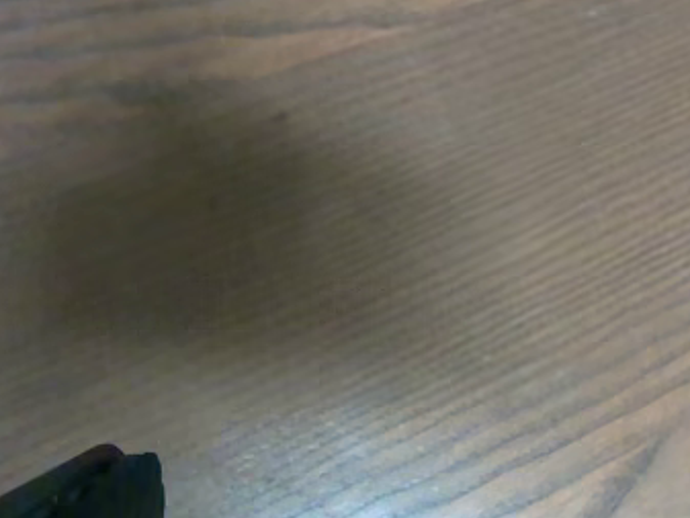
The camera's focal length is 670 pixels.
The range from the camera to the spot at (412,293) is 23 centimetres.
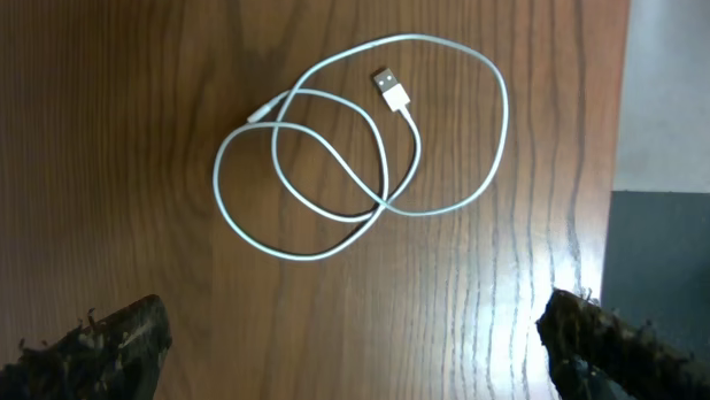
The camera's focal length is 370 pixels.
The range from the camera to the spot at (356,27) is 25 centimetres.
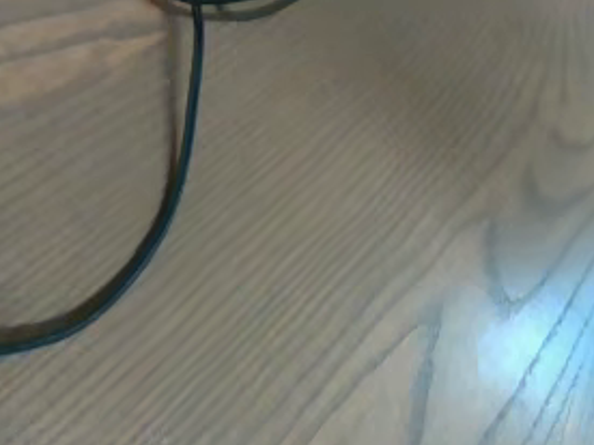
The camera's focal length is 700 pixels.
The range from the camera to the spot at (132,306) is 25 centimetres.
